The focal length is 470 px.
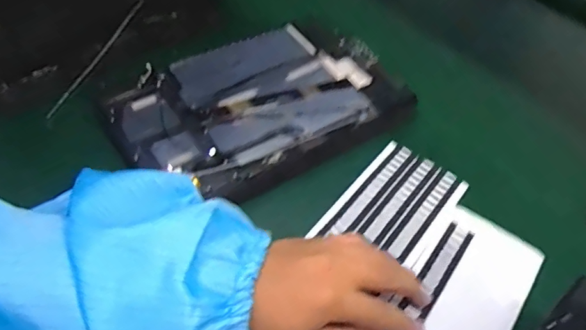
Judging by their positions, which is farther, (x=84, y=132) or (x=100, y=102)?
(x=84, y=132)

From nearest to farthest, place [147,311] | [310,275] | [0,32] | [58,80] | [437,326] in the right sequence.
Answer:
1. [147,311]
2. [310,275]
3. [437,326]
4. [0,32]
5. [58,80]

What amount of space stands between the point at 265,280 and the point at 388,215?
12.9cm

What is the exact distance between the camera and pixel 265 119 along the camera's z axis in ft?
1.269

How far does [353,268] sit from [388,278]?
0.027m

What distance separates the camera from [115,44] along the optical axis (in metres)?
0.423

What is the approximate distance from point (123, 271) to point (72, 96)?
0.775 feet

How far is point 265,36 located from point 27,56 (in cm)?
21.0

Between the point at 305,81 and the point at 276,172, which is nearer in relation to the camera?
the point at 276,172

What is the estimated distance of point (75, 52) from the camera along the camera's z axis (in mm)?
403

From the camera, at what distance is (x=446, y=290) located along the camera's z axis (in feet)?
1.071

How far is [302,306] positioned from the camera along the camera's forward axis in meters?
0.269

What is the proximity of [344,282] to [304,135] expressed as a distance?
0.138 m

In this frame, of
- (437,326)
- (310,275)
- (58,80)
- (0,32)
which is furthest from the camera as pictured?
(58,80)

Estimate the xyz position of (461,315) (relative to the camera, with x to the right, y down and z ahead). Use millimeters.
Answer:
(114, 102, 317)

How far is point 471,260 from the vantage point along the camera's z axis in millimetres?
342

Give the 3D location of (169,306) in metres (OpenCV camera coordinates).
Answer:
(-0.065, 0.074, 0.245)

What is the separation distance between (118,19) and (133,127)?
0.108 m

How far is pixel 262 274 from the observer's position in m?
0.278

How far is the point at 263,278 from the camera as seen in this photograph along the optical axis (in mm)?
275

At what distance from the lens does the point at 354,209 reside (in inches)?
14.36

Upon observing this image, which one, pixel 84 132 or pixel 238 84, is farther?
pixel 84 132

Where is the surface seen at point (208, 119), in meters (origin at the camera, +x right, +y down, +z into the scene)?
(-0.070, -0.038, 0.384)
